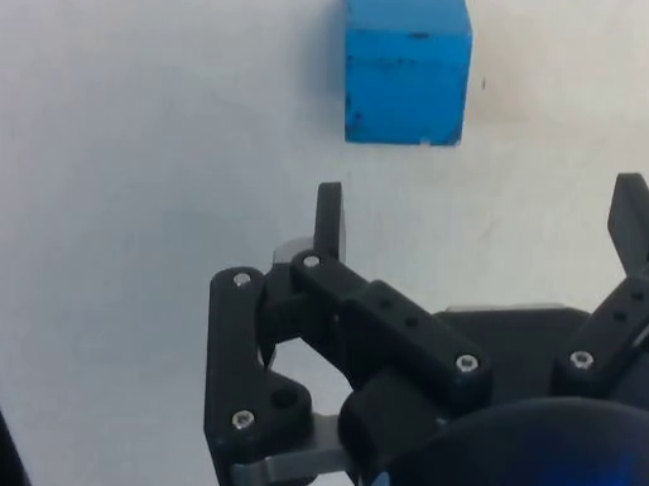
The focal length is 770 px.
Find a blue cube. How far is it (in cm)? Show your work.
Pixel: (407, 37)
Opposite edges: (345, 66), (469, 66)
Span in the image = 469 - 345 = 124 px
Actual span ≈ 4.8 cm
Depth = focal length * actual span / span in the image = 770 * 4.8 / 124 = 29.8 cm
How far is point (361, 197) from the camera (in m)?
0.403
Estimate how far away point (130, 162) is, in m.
0.390
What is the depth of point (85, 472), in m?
0.555
